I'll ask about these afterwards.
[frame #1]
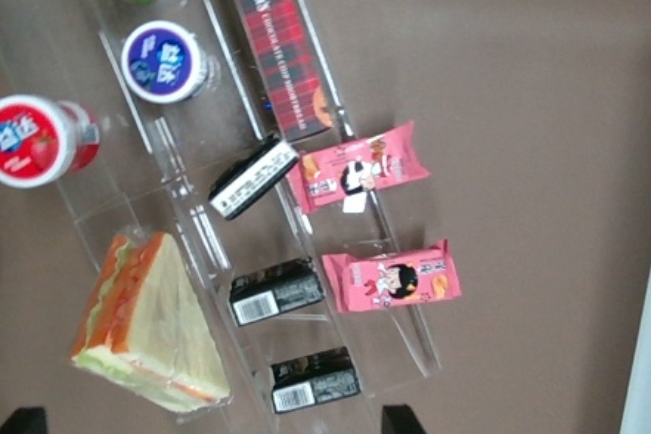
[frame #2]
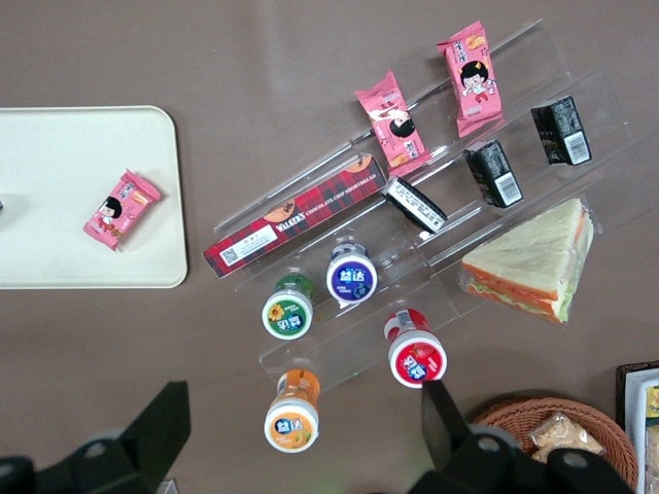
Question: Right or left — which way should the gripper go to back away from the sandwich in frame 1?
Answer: right

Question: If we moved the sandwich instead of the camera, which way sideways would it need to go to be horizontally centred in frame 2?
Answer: left

